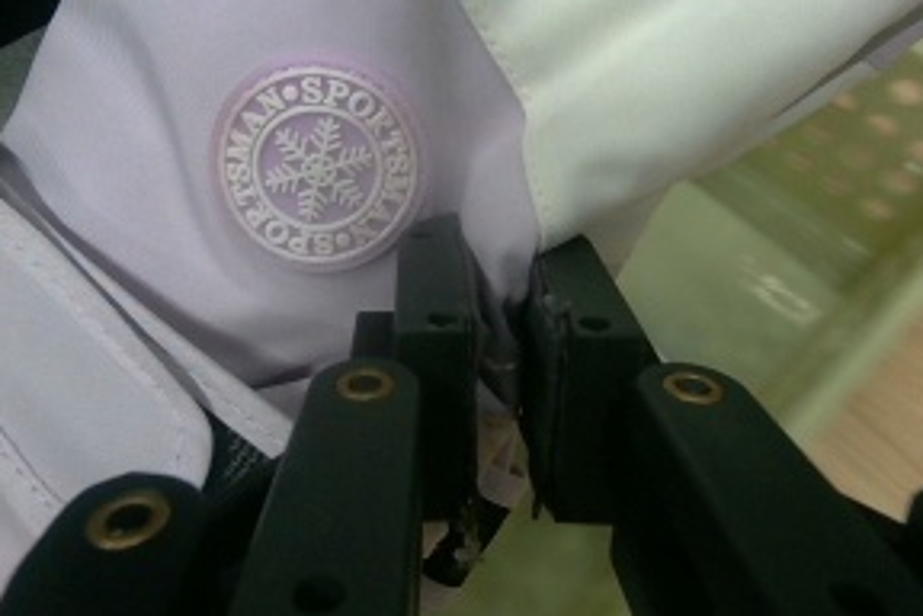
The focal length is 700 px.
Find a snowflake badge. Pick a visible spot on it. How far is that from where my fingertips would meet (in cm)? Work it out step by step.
Where the fingertips would meet: pixel (473, 287), depth ≈ 11.2 cm
Snowflake badge: pixel (318, 165), depth ≈ 9.2 cm
Ahead = object depth − fingertip depth = 9.2 − 11.2 = -2.0 cm
Right of the fingertips ≈ -2.2 cm
Down from the fingertips ≈ -1.7 cm
Total distance = √(ahead² + right² + down²) = √((-2.0)² + (-2.2)² + (-1.7)²) = 3.4 cm
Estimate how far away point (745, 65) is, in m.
0.09
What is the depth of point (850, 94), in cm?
22.6
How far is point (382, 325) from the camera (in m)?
0.09
